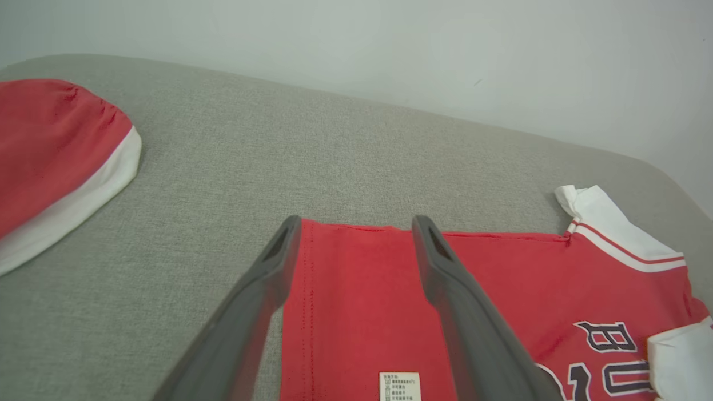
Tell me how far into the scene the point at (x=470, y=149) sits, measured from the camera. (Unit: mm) Looks like 339mm.
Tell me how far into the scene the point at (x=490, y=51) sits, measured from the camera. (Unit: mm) Looks like 471mm.
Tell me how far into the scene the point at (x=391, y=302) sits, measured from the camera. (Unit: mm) Looks like 190mm.
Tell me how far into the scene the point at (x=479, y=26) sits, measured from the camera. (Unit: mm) Looks like 438mm.
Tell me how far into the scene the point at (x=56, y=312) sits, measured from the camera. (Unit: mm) Looks like 144mm.
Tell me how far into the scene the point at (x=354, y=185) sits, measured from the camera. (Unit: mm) Looks like 248mm.
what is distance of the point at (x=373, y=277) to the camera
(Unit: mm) Roughly 197mm from the viewpoint.
